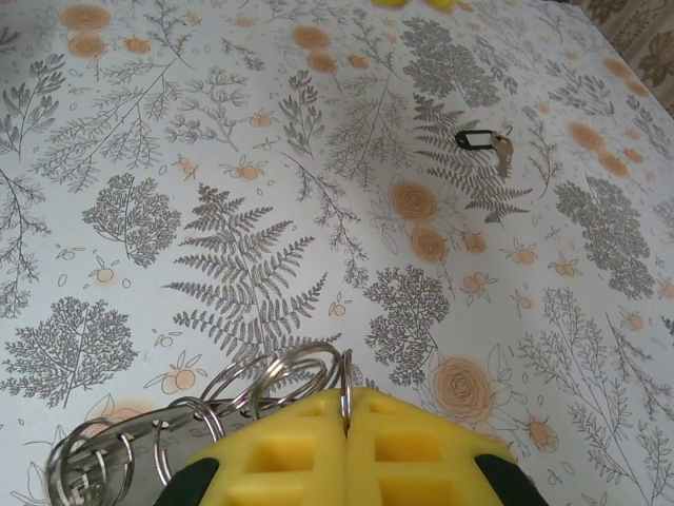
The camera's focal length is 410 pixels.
- The black-tagged key at 487,144 — depth?
[1] 385 millimetres
[2] 203 millimetres
[3] 107 millimetres
- [1] 385 millimetres
- Find the distance between the surface at 224,191 and the camera.
[1] 296 millimetres
[2] 152 millimetres
- [1] 296 millimetres
- Say the depth of the surface at 640,275.
[1] 672 millimetres
[2] 342 millimetres
- [2] 342 millimetres
- Which is closer to where the photo was taken from, the surface at 319,37 or the surface at 183,357?
[1] the surface at 319,37
[2] the surface at 183,357
- [2] the surface at 183,357
- How far away from the viewer does the surface at 557,173 sit?
[1] 710 millimetres
[2] 389 millimetres
- [2] 389 millimetres
- For this image, determine the depth of the surface at 477,338.
[1] 277 millimetres
[2] 574 millimetres
- [1] 277 millimetres
- How far from the camera would you say the surface at 647,200 is?
[1] 397 millimetres
[2] 832 millimetres
- [1] 397 millimetres
- distance from the surface at 477,338 to the black-tagged key at 487,144?
[1] 349 millimetres
[2] 198 millimetres
- [2] 198 millimetres
